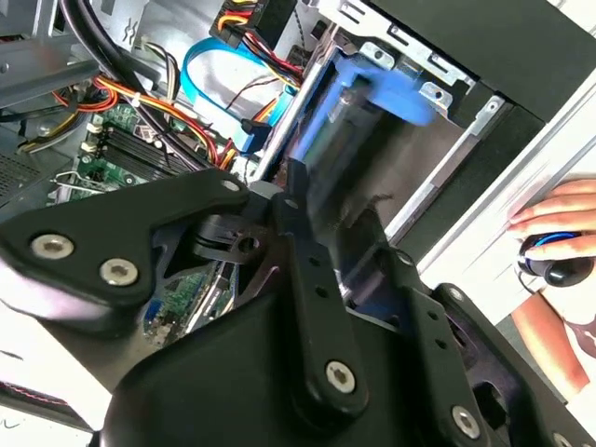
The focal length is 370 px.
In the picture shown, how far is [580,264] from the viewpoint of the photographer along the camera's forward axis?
1.165 feet

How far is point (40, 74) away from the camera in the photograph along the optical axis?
0.233 meters

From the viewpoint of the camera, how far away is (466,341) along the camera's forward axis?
107 mm

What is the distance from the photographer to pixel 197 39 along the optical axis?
0.313 meters

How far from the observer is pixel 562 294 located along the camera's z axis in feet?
2.034

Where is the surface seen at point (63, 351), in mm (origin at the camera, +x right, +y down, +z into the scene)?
(-39, 22, 61)

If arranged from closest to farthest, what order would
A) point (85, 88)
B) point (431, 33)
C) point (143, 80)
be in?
1. point (431, 33)
2. point (85, 88)
3. point (143, 80)

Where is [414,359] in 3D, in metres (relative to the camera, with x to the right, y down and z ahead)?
(0.026, 0.030, 0.080)

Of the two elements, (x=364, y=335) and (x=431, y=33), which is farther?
(x=431, y=33)

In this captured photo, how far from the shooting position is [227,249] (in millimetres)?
107

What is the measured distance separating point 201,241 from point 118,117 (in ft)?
0.936

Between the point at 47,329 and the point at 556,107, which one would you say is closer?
the point at 47,329

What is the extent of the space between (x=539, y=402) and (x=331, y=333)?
0.056 metres

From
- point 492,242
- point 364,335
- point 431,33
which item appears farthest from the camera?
point 492,242

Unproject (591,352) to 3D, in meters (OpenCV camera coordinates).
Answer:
(0.457, 0.203, 0.565)

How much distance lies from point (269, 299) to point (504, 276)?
43.3 centimetres

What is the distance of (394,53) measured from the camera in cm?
17.1

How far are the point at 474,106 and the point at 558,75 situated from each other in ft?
0.112

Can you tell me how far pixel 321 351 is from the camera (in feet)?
0.217

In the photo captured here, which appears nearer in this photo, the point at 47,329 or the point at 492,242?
the point at 47,329

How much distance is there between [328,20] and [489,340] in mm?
276

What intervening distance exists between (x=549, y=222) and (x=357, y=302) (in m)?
0.324

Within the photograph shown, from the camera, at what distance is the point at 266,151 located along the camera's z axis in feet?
0.694
